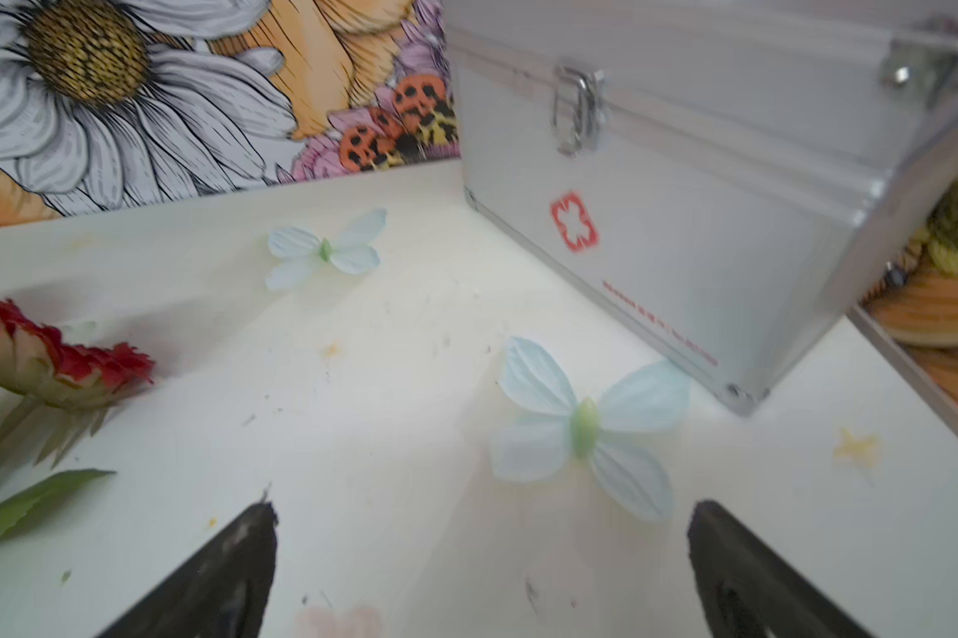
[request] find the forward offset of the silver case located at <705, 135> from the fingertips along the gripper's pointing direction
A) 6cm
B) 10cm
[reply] B) 10cm
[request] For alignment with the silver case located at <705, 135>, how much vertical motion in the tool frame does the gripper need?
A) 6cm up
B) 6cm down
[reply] A) 6cm up
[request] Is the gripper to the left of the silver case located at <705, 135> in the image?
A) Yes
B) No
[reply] A) Yes
